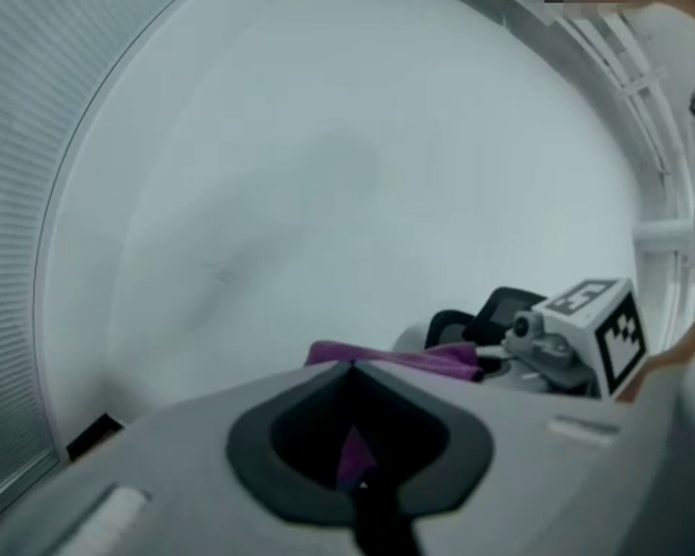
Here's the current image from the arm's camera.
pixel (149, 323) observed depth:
55 centimetres.
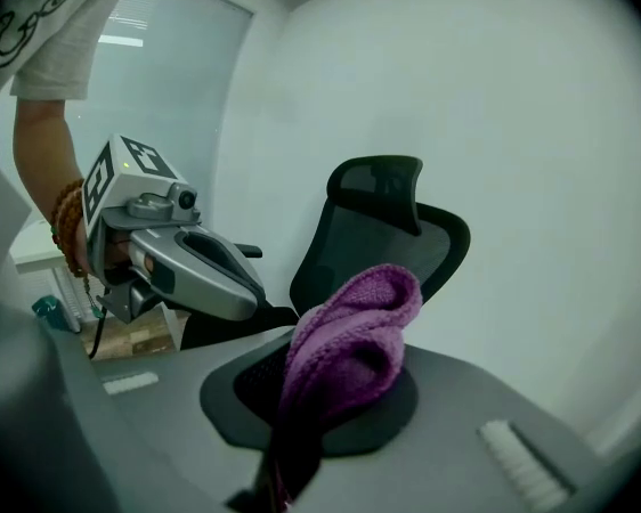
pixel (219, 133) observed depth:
98 centimetres.
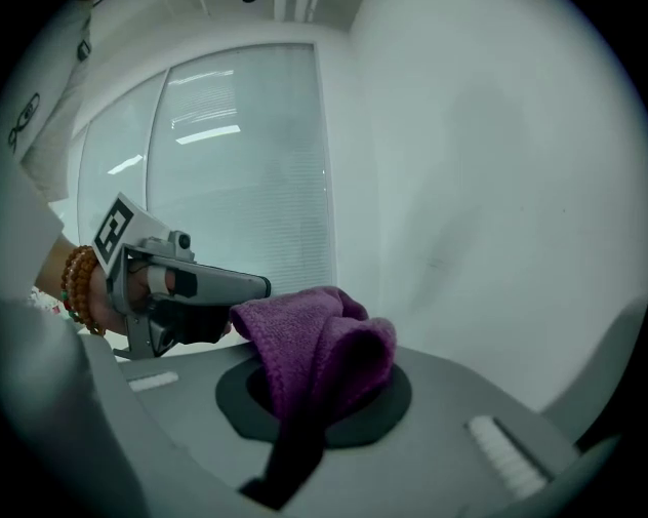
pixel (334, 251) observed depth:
85 centimetres.
